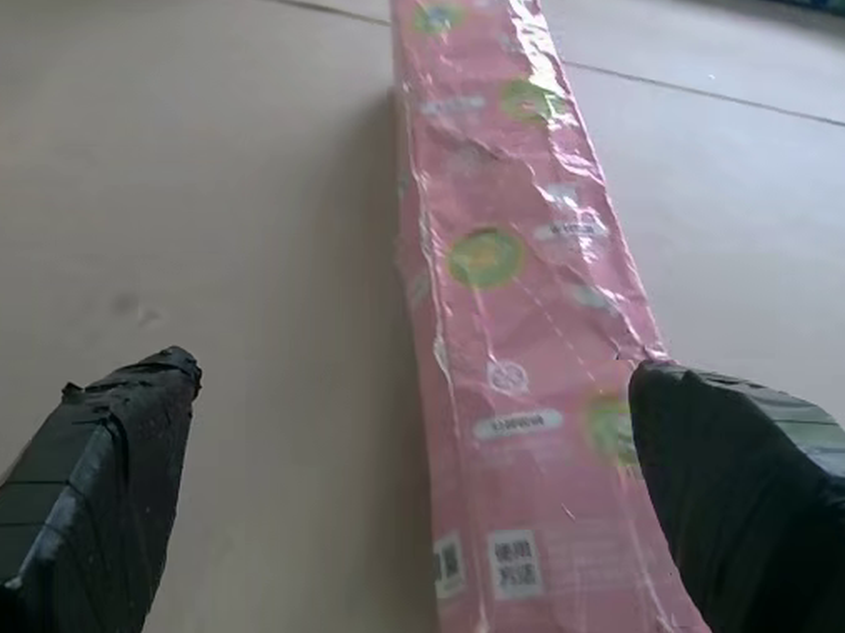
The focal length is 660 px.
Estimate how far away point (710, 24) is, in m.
0.348
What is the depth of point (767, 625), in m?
0.069
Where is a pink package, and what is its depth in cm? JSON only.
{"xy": [569, 615], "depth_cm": 13.4}
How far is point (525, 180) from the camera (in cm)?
20.3
